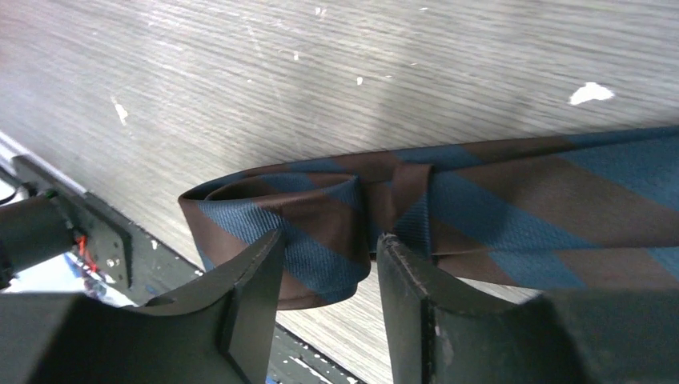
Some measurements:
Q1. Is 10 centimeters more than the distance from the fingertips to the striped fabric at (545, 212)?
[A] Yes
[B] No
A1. [A] Yes

